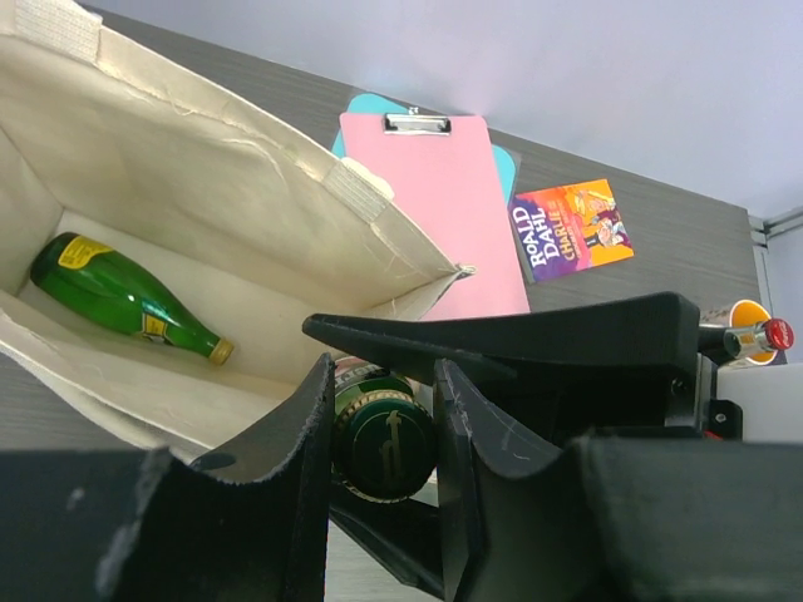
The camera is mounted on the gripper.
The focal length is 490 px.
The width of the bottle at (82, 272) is 61 mm.
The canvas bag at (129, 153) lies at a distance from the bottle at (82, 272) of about 134 mm.
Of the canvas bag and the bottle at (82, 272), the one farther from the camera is the bottle.
